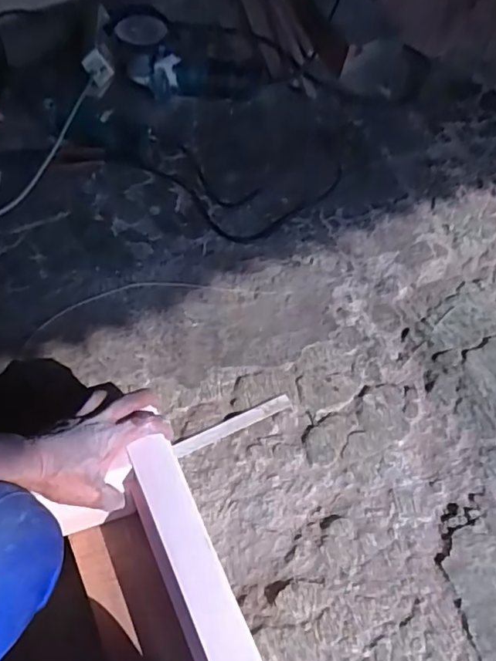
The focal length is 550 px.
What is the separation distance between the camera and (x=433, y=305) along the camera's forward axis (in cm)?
95.4

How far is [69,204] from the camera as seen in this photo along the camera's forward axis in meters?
1.02

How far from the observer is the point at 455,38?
1395 millimetres

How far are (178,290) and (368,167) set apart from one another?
0.42 m

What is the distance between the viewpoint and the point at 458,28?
4.613ft

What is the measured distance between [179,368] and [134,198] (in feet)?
1.25

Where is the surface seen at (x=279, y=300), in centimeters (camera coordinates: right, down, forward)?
(3.7, -2.9, 92.5)

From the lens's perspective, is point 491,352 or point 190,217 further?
point 190,217

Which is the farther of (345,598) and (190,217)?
(190,217)

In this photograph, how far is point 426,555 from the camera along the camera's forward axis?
27.30 inches

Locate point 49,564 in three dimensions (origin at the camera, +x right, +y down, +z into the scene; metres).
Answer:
(-0.169, 0.199, 0.417)

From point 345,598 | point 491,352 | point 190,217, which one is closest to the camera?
point 345,598

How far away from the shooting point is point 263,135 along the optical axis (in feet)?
3.86

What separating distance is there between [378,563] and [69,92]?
1016mm

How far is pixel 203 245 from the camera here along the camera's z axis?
3.209ft

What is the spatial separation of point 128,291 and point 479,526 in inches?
23.58

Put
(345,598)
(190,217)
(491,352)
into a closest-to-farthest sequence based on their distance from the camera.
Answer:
(345,598) < (491,352) < (190,217)

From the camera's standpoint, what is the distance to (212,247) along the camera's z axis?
3.201 feet

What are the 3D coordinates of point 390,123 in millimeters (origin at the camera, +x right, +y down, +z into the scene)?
(235, -341, 1214)

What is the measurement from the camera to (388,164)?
45.05 inches

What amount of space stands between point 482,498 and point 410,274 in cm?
38.5

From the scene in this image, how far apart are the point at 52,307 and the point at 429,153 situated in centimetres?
71.0
